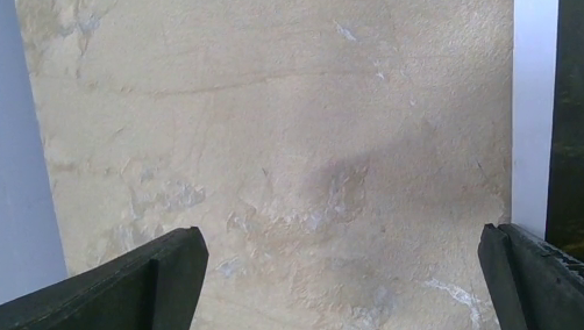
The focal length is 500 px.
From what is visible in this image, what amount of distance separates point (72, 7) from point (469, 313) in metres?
0.236

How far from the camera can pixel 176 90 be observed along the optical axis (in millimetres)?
227

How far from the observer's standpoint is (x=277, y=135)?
0.195 m

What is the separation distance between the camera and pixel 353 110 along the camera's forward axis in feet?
0.562

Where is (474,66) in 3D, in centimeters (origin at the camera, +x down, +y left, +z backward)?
(-2.9, -5.4, -14.2)

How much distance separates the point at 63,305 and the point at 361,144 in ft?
0.344

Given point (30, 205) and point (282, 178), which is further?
point (30, 205)

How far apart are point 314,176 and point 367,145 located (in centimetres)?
2.6

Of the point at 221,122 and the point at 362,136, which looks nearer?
the point at 362,136

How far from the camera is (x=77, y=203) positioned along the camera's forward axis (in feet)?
0.951

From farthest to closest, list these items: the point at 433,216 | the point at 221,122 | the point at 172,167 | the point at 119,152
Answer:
the point at 119,152, the point at 172,167, the point at 221,122, the point at 433,216

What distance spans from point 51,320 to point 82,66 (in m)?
0.209

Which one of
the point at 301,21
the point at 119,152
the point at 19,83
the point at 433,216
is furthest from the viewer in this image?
the point at 19,83

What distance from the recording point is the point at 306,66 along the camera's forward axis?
181mm

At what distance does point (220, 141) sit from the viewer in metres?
0.215

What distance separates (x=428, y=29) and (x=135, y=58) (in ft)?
0.476

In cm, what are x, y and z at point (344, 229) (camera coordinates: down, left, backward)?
(2.3, -2.0, -18.1)

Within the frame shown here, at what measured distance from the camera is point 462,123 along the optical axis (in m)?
0.147

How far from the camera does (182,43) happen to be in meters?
0.220

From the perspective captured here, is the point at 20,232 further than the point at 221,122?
Yes

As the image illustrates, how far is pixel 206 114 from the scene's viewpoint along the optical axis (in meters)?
0.217

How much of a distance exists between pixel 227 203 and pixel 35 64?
155mm

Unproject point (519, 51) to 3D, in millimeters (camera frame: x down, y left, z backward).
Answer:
(-32, -64, -132)
